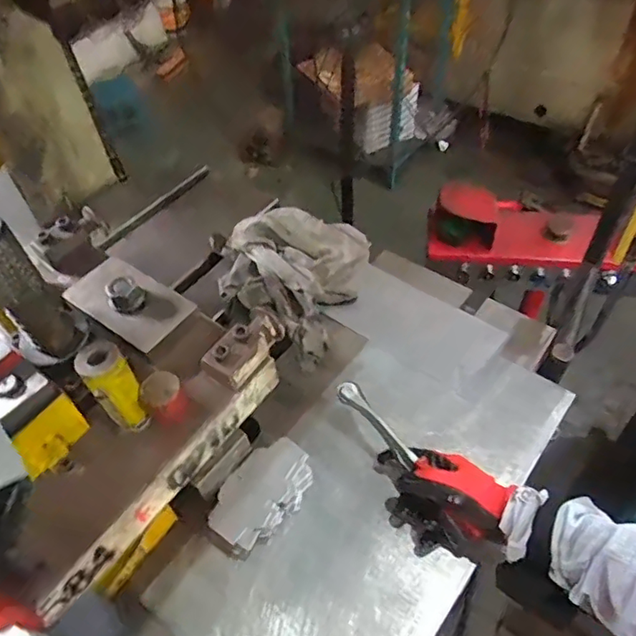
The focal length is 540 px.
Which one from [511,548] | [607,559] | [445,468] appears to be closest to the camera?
[607,559]

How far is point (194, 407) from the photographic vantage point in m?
0.57

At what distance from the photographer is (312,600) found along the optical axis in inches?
22.31

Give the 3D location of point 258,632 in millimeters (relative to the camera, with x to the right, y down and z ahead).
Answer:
(-60, 318, 547)

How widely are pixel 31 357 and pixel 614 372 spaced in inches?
72.80

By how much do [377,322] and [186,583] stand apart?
1.370 ft

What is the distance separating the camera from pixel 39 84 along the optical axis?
86.3 cm

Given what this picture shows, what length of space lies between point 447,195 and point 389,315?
0.49m

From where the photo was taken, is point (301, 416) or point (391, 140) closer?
point (301, 416)

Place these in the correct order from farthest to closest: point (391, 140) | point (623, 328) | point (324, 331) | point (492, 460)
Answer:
1. point (391, 140)
2. point (623, 328)
3. point (324, 331)
4. point (492, 460)

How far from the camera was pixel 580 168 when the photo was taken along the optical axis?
252.3 centimetres

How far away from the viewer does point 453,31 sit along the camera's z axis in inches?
95.78

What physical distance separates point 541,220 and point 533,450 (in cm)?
70.3

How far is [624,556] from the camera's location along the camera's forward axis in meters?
0.44

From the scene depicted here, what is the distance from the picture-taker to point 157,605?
0.56m

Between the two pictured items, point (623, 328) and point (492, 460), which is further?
point (623, 328)

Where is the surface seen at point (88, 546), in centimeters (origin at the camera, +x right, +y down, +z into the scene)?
(-21.6, 21.5, 51.0)

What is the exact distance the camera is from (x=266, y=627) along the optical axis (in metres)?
0.55

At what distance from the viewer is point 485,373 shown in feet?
2.40

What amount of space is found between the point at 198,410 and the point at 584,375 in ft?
5.55

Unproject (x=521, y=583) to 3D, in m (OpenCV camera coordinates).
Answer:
(0.195, 0.254, 0.520)

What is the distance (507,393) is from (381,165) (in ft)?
7.13

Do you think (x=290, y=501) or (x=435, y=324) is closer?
(x=290, y=501)
